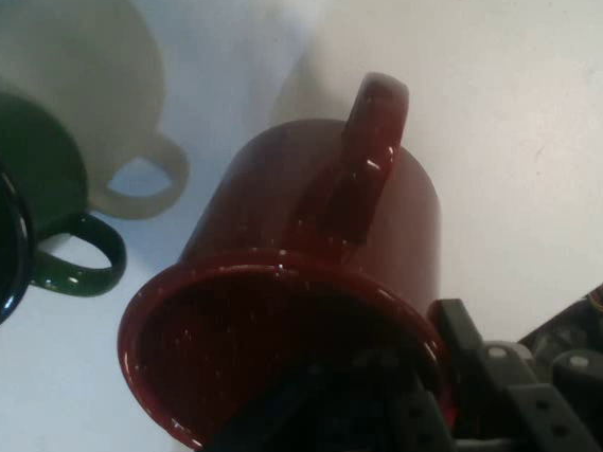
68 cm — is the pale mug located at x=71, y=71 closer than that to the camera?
yes
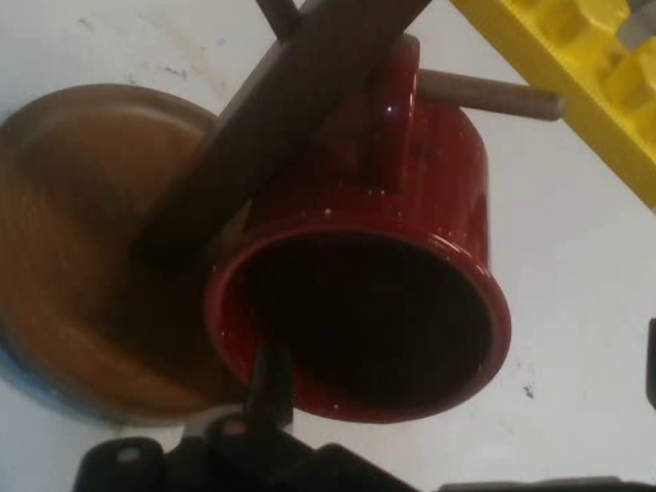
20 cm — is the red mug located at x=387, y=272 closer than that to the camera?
no
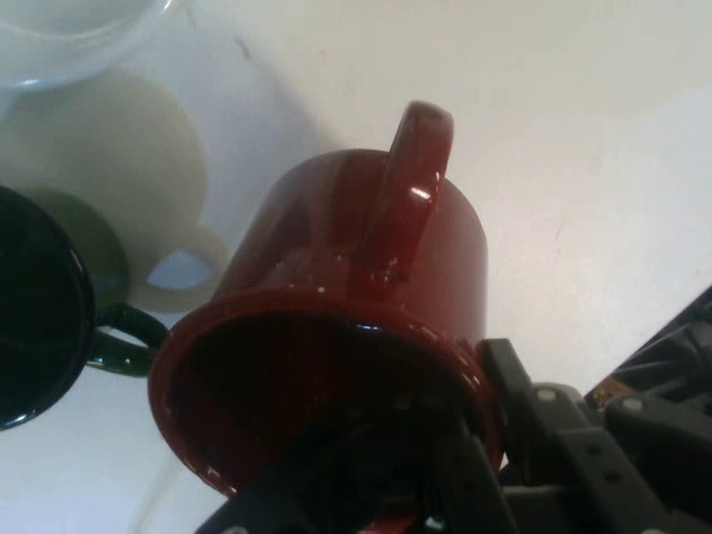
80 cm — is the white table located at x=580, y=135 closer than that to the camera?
yes
